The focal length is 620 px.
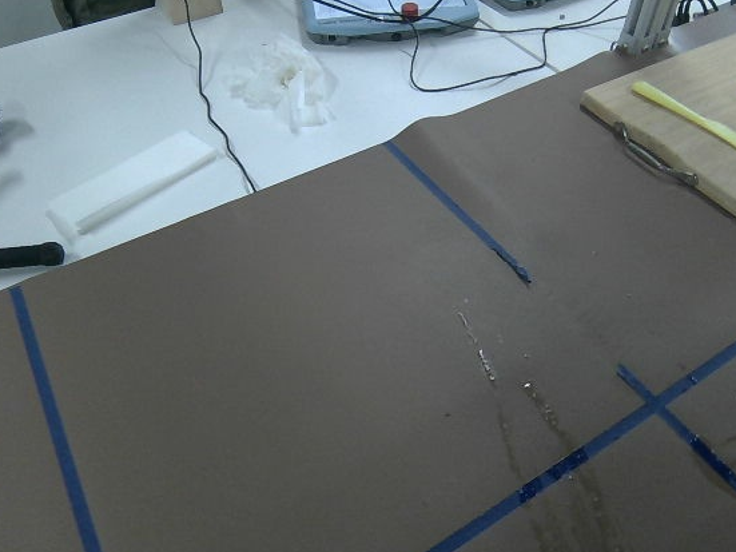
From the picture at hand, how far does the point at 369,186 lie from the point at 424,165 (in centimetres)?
6.9

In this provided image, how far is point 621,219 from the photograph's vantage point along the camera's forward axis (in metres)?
0.620

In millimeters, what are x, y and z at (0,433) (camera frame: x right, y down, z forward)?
(-281, 121, 480)

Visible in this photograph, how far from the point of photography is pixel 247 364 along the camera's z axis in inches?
20.35

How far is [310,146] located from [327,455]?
0.527 metres

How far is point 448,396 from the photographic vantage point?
491 millimetres

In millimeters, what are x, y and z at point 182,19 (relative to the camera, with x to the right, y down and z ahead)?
(-327, -452, 1121)

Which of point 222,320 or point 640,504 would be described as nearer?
point 640,504

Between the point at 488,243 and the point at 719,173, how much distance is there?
26.0cm

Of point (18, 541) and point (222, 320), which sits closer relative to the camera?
point (18, 541)

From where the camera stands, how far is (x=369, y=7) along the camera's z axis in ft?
3.563

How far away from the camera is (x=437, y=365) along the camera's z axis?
510mm

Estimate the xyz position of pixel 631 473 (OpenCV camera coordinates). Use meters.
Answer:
(0.192, 0.144, 0.442)

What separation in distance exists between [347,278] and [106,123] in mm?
553

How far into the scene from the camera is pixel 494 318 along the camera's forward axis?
1.777 feet

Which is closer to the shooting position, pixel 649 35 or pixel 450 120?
pixel 450 120

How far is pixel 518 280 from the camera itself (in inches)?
22.46

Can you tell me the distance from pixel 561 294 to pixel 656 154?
0.236 m

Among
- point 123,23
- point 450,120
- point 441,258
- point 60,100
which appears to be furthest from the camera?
point 123,23

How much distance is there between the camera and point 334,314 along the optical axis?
54.9cm

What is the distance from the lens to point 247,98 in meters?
0.948

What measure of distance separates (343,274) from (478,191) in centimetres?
18.0

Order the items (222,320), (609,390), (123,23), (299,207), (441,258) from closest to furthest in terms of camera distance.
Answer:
1. (609,390)
2. (222,320)
3. (441,258)
4. (299,207)
5. (123,23)
